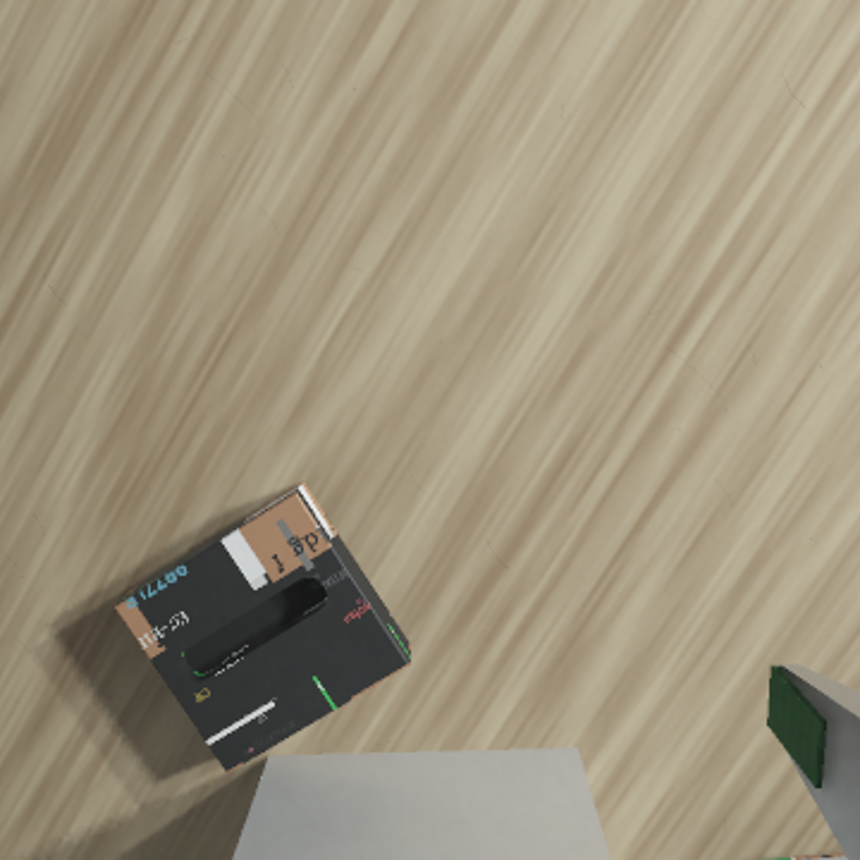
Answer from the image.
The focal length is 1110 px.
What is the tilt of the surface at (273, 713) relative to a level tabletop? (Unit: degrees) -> 0°
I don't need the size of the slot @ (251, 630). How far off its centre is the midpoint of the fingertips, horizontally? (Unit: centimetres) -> 6.7 cm
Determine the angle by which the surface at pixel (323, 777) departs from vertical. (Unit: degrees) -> 0°
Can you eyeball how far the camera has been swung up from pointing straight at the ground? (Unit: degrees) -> 8°
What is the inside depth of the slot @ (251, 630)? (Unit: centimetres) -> 0.9 cm
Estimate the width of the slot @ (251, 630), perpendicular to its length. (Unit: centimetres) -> 1.1 cm
